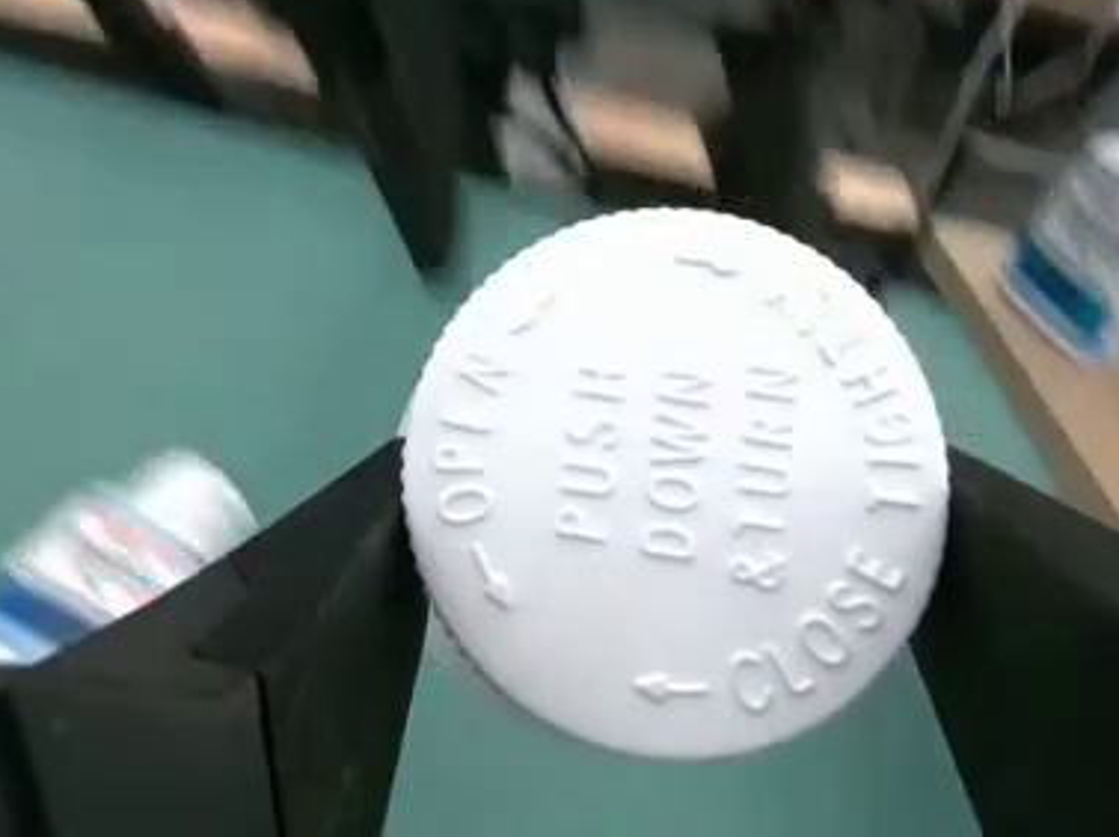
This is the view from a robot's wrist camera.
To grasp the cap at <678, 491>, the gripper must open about 0.050 m.
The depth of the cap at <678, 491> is 0.087 m.
